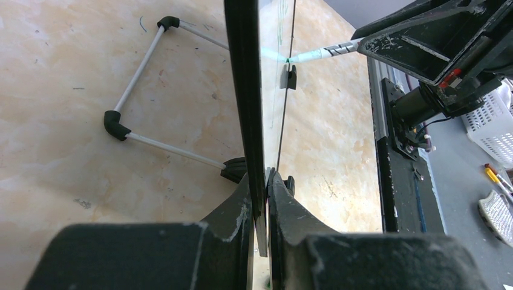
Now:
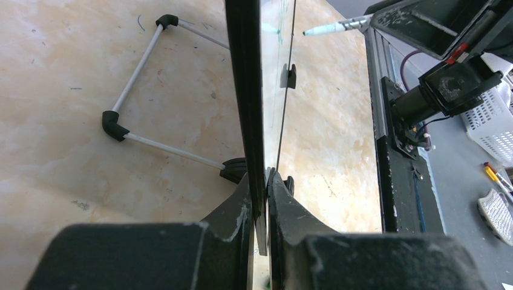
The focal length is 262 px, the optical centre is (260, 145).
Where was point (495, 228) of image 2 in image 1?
[496, 229]
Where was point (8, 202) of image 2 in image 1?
[11, 200]
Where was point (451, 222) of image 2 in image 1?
[452, 222]
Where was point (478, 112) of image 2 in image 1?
[479, 114]
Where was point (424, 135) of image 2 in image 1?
[425, 136]
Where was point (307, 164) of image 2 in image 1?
[307, 164]
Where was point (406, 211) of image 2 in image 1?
[407, 212]
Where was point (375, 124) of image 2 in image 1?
[376, 125]
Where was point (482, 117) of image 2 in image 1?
[482, 118]
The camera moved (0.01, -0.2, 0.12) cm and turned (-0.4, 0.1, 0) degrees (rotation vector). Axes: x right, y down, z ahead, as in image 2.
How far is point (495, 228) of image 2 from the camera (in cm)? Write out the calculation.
Same point in image 1: (496, 229)
Lens distortion: small
Without the rotation = (496, 229) rotated by (0.4, -0.1, 0) degrees = (495, 227)
Shift in y = 227 - 228 = -1 px, too small to triangulate
Estimated depth ≈ 49.2 cm
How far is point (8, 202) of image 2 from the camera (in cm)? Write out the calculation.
Same point in image 1: (11, 200)
Lens distortion: small
Without the rotation = (11, 200) rotated by (0.4, -0.1, 0) degrees = (10, 198)
Shift in y = 198 - 202 = -4 px, too small to triangulate
Estimated depth ≈ 14.9 cm
